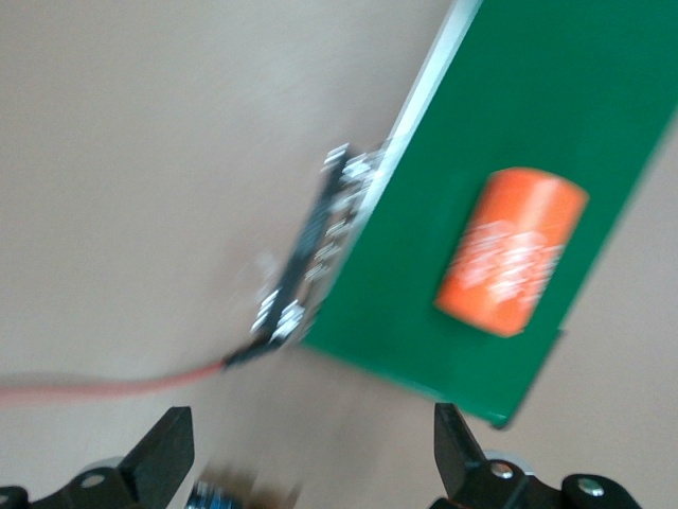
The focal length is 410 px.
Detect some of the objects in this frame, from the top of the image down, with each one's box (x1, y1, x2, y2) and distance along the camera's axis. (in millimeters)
1. green board: [304, 0, 678, 425], 239 mm
2. orange cylinder: [435, 168, 588, 337], 222 mm

